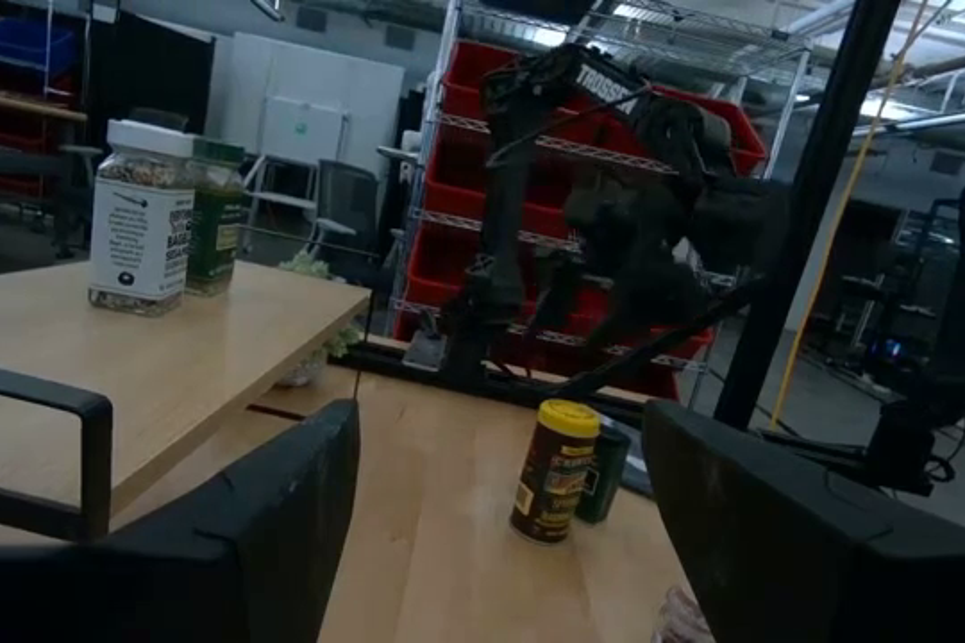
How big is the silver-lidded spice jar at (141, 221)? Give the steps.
Actual size ~ 10.6 cm
Opposite edges: (134, 312), (149, 125)
Size in the image = sqrt((149 - 134)**2 + (312 - 125)**2) = 188 px
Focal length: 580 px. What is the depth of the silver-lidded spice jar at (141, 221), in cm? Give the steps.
Distance from the camera = focal length * actual size / size in the image = 580 * 10.6 / 188 = 32.7 cm
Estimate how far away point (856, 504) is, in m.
0.07
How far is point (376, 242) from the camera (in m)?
3.50
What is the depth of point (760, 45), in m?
4.30
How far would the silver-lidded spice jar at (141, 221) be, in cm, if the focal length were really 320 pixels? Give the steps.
Distance from the camera = focal length * actual size / size in the image = 320 * 10.6 / 188 = 18.0 cm
